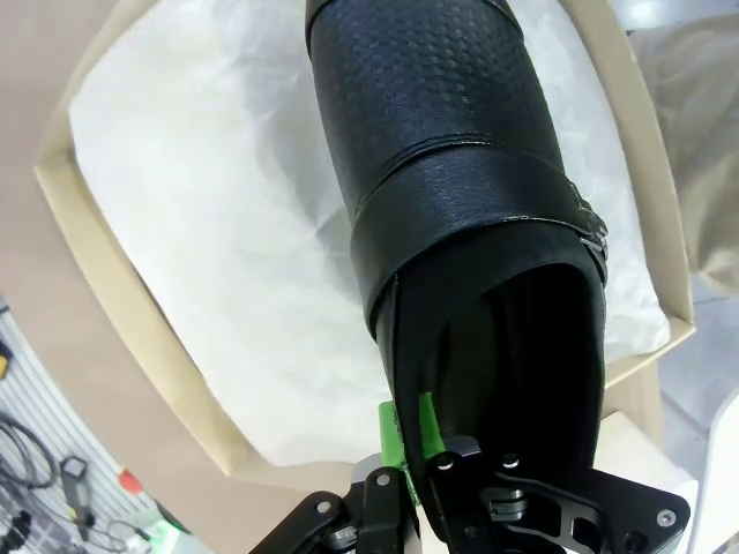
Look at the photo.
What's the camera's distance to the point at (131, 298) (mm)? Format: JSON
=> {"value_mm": 313}
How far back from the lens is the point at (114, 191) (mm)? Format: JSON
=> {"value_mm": 248}
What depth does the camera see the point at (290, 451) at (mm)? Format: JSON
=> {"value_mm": 318}
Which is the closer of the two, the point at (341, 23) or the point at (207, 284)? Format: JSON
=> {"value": "point at (341, 23)"}
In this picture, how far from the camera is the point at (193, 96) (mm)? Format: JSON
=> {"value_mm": 202}
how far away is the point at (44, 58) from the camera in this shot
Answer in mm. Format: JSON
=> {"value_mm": 258}
